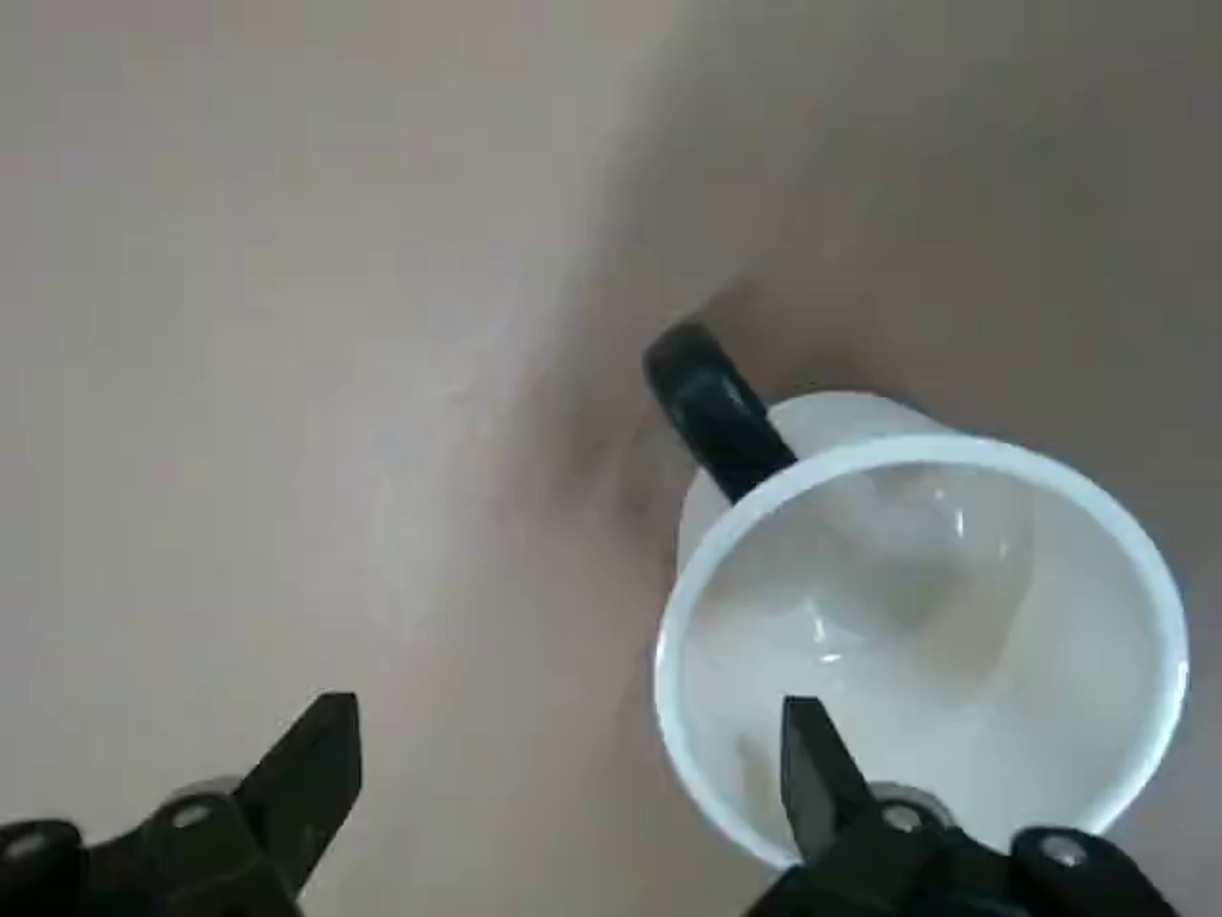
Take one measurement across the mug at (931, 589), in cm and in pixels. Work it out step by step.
Actual size ≈ 9.2 cm
Opposite edges: (668, 597), (1174, 583)
Size in the image = √((1174 - 668)² + (597 - 583)²) = 506 px
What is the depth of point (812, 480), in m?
0.130
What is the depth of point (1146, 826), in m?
0.235
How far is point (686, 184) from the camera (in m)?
0.201
